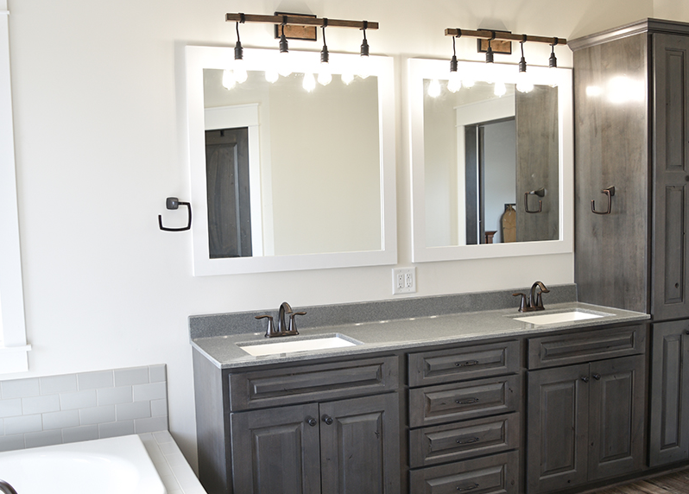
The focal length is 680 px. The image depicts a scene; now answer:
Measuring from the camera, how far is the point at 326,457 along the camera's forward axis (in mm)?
2582

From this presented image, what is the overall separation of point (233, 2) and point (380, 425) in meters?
1.87

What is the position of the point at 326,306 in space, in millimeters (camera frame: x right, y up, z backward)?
(-80, -271, -3111)

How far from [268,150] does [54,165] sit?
86 centimetres

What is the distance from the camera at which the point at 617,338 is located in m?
3.16

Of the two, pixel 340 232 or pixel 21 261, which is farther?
pixel 340 232

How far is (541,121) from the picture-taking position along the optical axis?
3.53 m

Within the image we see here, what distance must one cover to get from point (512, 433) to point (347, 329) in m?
0.85

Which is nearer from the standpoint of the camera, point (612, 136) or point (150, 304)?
point (150, 304)

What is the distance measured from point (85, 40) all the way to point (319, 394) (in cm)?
165

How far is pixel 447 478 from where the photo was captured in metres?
2.80

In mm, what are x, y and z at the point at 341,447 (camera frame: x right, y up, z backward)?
(-11, -775, -2610)

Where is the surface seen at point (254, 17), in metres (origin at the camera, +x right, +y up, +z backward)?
(-0.38, 0.97, -2.90)

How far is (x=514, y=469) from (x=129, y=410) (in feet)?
5.42

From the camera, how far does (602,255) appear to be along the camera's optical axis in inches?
137

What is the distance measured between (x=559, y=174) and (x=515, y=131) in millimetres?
356

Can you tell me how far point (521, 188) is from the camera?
350cm

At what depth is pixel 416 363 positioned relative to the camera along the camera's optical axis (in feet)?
8.93

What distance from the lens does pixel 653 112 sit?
10.4 ft

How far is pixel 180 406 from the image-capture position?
2895mm

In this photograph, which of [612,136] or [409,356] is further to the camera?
[612,136]
